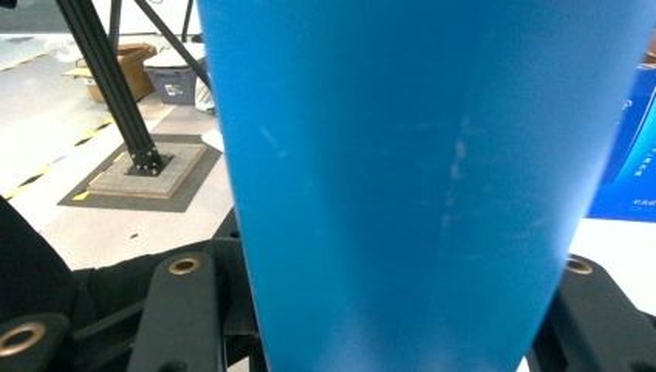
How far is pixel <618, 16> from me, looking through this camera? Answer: approximately 3.3 centimetres
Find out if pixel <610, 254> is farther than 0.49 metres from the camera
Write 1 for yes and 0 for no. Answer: 0
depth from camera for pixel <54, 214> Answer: approximately 143.5 centimetres
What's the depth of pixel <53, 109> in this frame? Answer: approximately 237.5 centimetres
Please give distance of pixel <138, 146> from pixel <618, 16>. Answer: approximately 181.9 centimetres
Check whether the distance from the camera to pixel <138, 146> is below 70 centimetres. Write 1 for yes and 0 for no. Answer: 0
